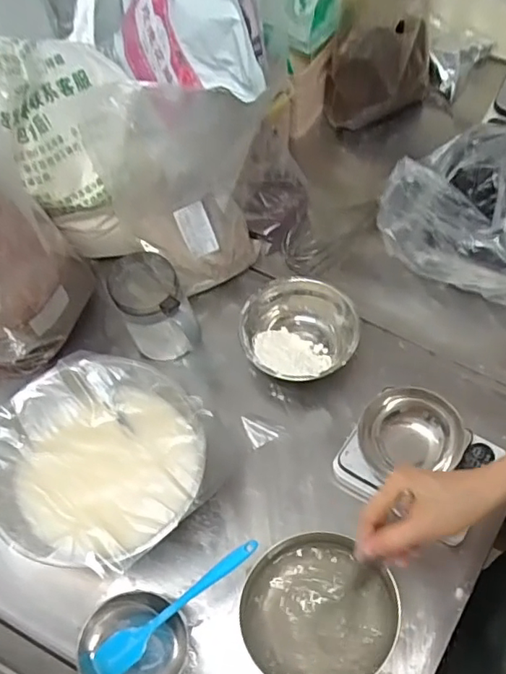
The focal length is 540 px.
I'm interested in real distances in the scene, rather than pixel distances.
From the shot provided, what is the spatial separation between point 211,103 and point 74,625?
0.571m

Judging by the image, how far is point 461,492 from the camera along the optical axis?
41.5cm

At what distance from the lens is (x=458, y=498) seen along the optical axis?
413 millimetres

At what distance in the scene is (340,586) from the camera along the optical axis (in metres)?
0.517

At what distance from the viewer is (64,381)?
653 millimetres

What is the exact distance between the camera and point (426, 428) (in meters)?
0.569

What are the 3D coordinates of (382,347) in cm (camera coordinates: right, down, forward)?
(17.7, 2.5, 72.6)

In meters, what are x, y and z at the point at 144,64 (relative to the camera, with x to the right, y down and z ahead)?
(-0.101, -0.257, 0.683)

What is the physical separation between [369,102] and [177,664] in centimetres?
81.0

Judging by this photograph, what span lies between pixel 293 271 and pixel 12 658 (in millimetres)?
573

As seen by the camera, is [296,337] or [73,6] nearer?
[296,337]

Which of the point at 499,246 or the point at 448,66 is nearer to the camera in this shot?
the point at 499,246

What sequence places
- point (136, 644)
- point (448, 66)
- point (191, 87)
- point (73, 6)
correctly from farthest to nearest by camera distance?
point (448, 66)
point (73, 6)
point (191, 87)
point (136, 644)

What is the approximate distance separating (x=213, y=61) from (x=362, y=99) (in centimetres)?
34.7

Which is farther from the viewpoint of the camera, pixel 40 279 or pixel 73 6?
pixel 73 6

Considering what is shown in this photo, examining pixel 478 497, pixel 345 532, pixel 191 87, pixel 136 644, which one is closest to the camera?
pixel 478 497

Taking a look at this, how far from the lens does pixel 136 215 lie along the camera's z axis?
74.9cm

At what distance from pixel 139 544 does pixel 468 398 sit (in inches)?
17.25

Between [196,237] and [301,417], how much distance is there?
0.854 ft

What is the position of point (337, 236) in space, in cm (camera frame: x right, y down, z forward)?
(12.7, -12.2, 81.9)

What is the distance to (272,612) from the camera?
530 mm

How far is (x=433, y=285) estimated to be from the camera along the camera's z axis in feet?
2.561

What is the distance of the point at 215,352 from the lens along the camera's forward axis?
77.0 cm
